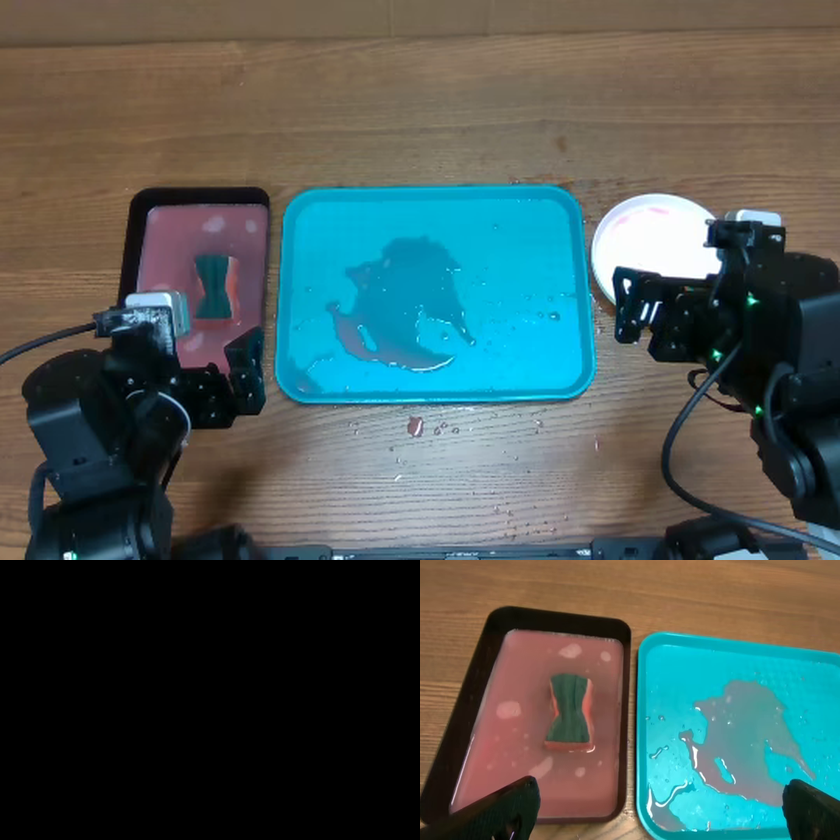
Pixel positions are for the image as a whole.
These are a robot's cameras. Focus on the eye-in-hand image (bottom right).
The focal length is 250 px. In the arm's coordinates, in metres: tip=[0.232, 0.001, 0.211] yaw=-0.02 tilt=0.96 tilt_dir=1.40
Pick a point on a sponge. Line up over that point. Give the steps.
Sponge: pixel (572, 712)
Spot straight below the gripper: (619, 819)
Offset right in the picture: about -0.068 m
Offset up in the picture: about 0.114 m
Picture right, in the arm's axes = (cos(yaw), sin(yaw)) = (cos(-0.02), sin(-0.02)) = (1.000, -0.020)
Picture up, in the arm's axes = (-sin(yaw), cos(yaw)) = (0.020, 1.000)
Move = offset right * picture right + offset up * picture up = -0.068 * (1.000, -0.020) + 0.114 * (0.020, 1.000) = (-0.066, 0.115) m
Goal = tip + move = (0.232, 0.001) + (-0.066, 0.115) = (0.166, 0.116) m
Distance to move = sqrt((-0.066)^2 + 0.115^2) = 0.133 m
Lined up already (within 0.02 m)? 0.133 >= 0.02, so no
